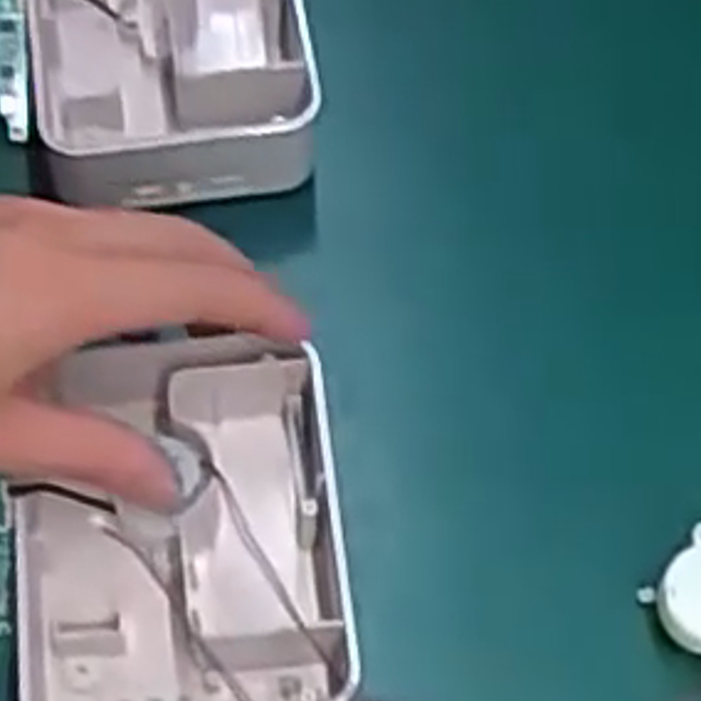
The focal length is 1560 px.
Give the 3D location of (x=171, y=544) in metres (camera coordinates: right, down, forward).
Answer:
(-0.055, 0.060, 0.479)

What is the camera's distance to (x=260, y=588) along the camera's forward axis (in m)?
0.503

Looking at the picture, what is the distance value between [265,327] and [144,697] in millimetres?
119

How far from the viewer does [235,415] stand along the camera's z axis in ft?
1.721

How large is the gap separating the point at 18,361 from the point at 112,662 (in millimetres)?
108

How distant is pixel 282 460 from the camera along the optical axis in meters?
0.534

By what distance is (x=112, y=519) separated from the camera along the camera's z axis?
484mm

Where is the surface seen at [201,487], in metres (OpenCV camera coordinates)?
(-0.046, 0.042, 0.472)

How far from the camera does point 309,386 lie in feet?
1.632

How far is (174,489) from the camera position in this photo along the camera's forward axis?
17.95 inches

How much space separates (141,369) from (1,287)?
0.088m

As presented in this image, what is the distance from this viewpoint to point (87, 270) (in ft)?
1.427

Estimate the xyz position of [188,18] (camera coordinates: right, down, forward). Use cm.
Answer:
(-6.2, -12.6, 60.0)

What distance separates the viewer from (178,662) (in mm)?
476

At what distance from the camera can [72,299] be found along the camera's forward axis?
43.4 centimetres
